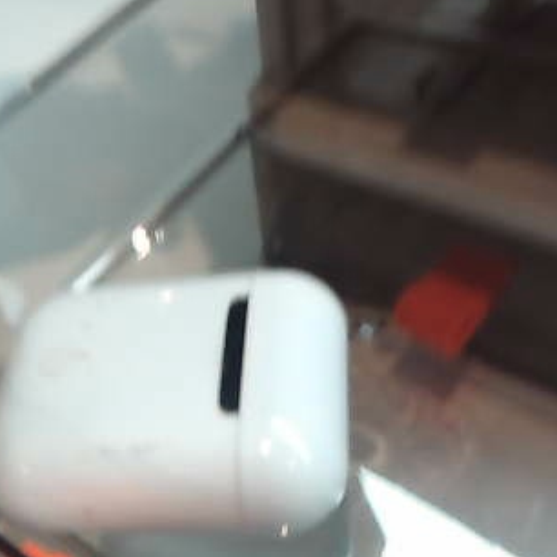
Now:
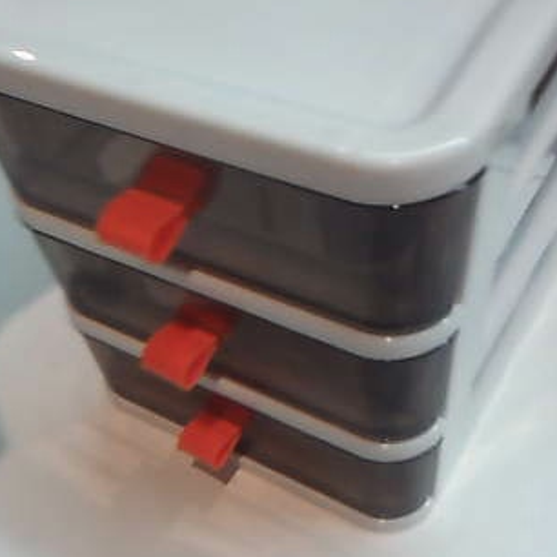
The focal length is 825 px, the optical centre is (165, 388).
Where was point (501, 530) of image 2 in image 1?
out of view
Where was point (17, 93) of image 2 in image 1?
out of view
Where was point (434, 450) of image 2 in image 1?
out of view
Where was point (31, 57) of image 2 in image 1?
out of view
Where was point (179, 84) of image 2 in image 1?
out of view
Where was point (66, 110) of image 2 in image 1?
out of view
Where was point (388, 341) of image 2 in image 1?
out of view
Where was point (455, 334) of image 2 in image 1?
out of view
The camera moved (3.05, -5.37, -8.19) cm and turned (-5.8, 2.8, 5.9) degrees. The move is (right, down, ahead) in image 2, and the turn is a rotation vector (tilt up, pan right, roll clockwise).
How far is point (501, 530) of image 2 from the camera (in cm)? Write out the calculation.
In image 1: out of view, so can't triangulate
Estimated depth: about 26.2 cm
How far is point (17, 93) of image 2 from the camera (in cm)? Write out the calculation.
In image 1: out of view, so can't triangulate
Estimated depth: about 18.3 cm
